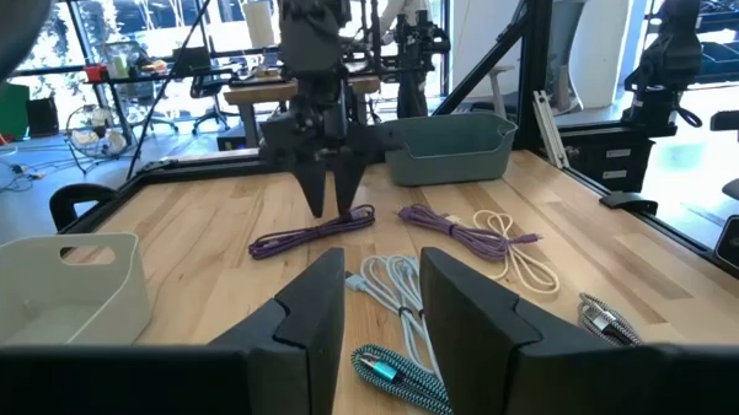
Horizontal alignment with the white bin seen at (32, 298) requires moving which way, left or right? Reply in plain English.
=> To center on the white bin, the arm must translate left.
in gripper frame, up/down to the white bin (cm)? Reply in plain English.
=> In the end effector frame, the vertical misalignment between the approach axis and the white bin is 16.9 centimetres down.
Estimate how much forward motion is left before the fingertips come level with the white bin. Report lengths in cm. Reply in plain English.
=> Looking down the gripper's axis, the fingertips are behind the white bin by 23.2 centimetres.
